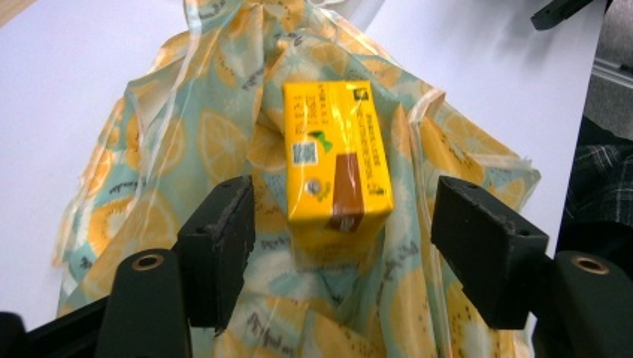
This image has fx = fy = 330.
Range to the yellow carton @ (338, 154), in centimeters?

14.2 centimeters

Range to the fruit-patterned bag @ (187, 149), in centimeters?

15.8 centimeters

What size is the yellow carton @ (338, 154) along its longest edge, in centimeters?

8.1 centimeters

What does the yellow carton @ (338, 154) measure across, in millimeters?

43 millimeters

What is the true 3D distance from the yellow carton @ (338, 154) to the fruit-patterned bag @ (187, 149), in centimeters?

7.4 centimeters

